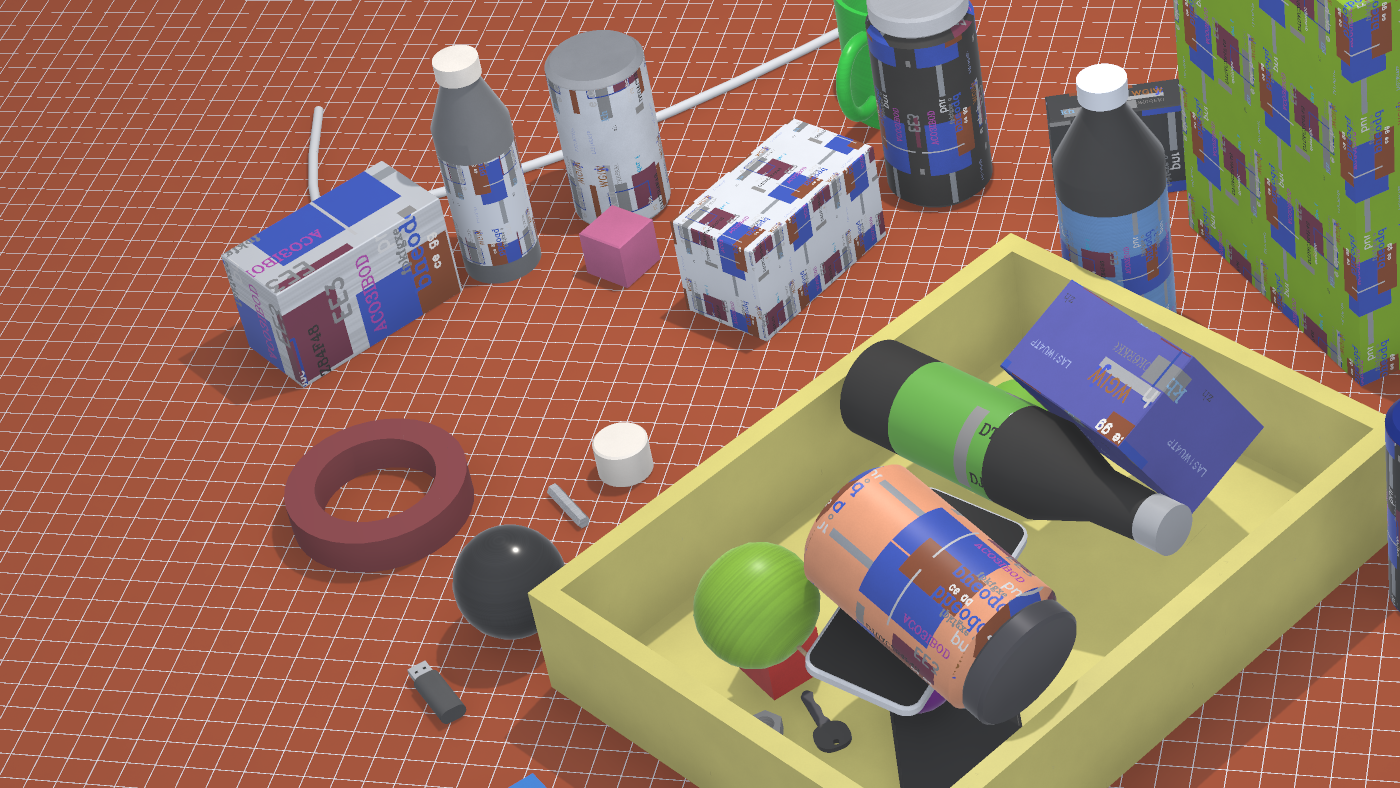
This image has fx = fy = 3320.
**Question:** The can at <607, 124> nearer to the lens than the jar at <939, 593>? Format: JSON
**Answer:** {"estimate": false}

**Question:** How far off is the box at <342, 273> from whoever took this picture, in metres? Format: JSON
**Answer:** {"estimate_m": 2.13}

**Question:** What's the range from the camera to the spot at pixel <1134, 176>, in metres? Format: JSON
**Answer:** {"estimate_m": 1.96}

**Question:** Please tell me the depth of the bottle at <1000, 446> as seen from the camera. (in metres) Format: JSON
**Answer:** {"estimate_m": 1.85}

**Question:** Can you tell if the spot at pixel <843, 341> is closer to the camera than the spot at pixel <756, 575>? Format: JSON
**Answer:** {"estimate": false}

**Question:** what depth is the spot at pixel <454, 13> at
(in metres) Format: JSON
**Answer:** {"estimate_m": 2.46}

**Question:** I need to know: is the spot at pixel <679, 185> over 1 meter from the camera? Format: JSON
**Answer:** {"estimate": true}

**Question:** What's the depth of the spot at pixel <48, 446> in this frame, in metres? Format: JSON
**Answer:** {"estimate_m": 2.14}

